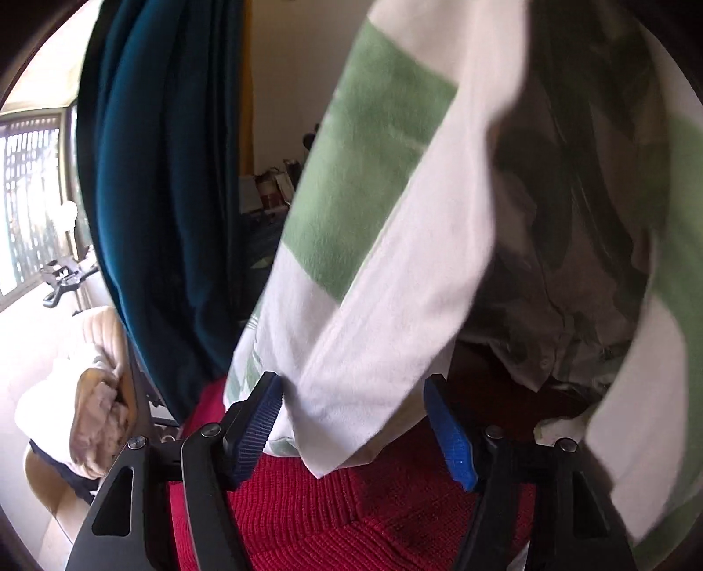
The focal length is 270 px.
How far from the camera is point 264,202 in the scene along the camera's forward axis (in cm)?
70.5

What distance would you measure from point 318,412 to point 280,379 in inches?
0.93

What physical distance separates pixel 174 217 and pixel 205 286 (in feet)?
0.450

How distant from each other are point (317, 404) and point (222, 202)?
0.468 metres

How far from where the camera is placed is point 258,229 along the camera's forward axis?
54.5 centimetres

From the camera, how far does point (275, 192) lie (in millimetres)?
716

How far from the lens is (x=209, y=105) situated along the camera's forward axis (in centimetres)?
35.4

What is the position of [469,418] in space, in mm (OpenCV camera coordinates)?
(39, 37, 77)

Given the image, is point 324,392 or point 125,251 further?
point 125,251

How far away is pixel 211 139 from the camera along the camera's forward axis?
387mm

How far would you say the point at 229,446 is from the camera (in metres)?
0.065

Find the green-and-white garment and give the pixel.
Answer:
[396, 246]

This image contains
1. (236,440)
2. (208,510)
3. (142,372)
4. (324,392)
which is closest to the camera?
(208,510)

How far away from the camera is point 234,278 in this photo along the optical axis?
0.508 meters

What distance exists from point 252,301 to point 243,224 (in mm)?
170

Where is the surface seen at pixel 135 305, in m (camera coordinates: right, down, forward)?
(-0.337, 0.000, 0.323)

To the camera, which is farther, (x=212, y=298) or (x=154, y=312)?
(x=212, y=298)

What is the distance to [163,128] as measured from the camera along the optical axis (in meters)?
0.287
